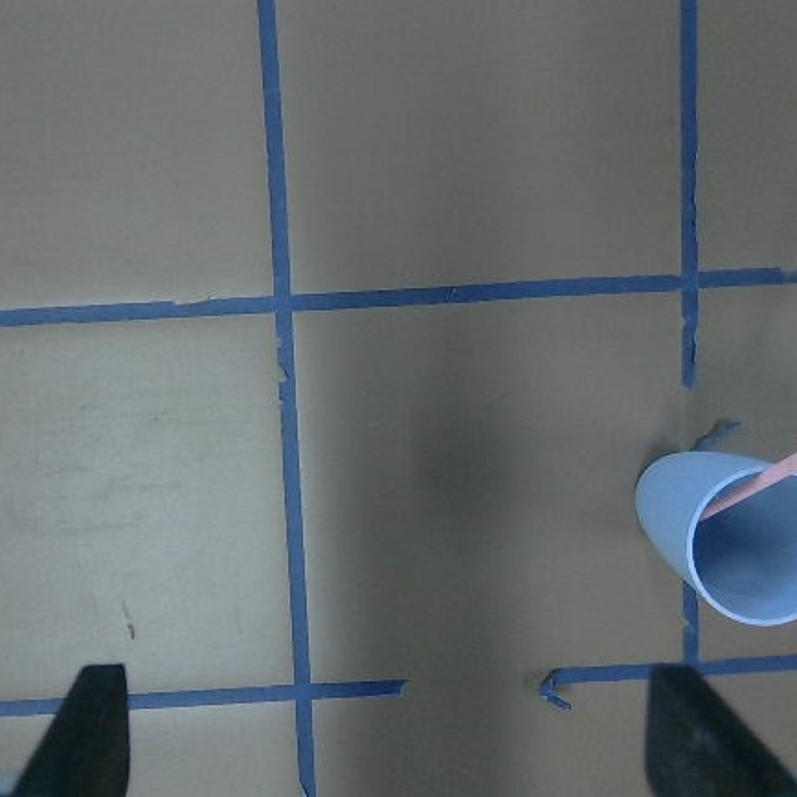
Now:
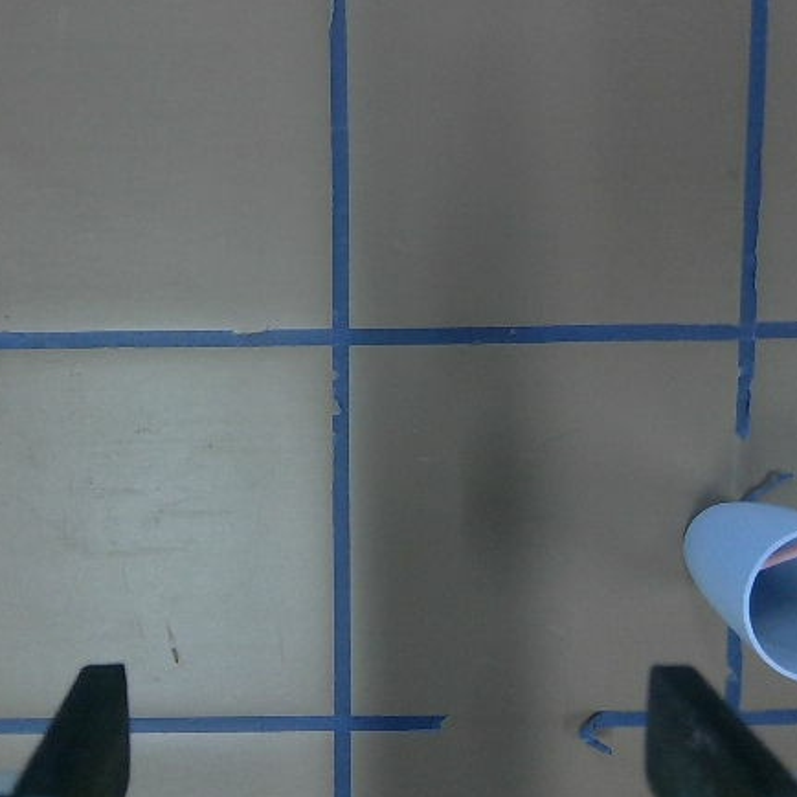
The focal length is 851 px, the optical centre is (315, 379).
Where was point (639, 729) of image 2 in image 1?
[598, 686]
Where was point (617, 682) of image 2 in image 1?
[575, 638]
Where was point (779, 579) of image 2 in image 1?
[724, 524]
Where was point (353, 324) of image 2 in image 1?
[295, 289]
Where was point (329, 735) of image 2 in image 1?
[290, 704]
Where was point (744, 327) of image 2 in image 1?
[686, 277]
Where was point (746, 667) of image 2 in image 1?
[702, 618]
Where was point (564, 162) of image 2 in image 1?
[500, 118]
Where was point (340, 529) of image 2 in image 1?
[292, 497]
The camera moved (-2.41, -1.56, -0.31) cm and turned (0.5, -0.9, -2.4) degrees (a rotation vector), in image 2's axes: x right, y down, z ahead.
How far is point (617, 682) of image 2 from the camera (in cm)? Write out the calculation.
In image 1: (575, 638)
Lens distortion: small
With the camera's turn undone = (575, 638) rotated by (-0.5, 0.9, 2.4) degrees = (579, 658)
Disparity in x = 579 - 617 = -38 px
Pixels from centre = 579 - 315 = 264 px
Depth = (focal length × move right - pixels from centre × move ahead) / disparity = (851 × (-2.41) - 264 × (-0.31)) / (-38) = (-2050.91 - (-81.84)) / (-38) = -1969.07 / (-38) = 51.8 cm
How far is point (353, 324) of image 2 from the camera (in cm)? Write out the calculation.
In image 1: (295, 289)
Lens distortion: small
With the camera's turn undone = (295, 289) rotated by (-0.5, 0.9, 2.4) degrees = (312, 296)
Disparity in x = 312 - 353 = -41 px
Pixels from centre = 312 - 315 = -3 px
Depth = (focal length × move right - pixels from centre × move ahead) / disparity = (851 × (-2.41) - (-3) × (-0.31)) / (-41) = (-2050.91 - 0.93) / (-41) = -2051.84 / (-41) = 50.0 cm
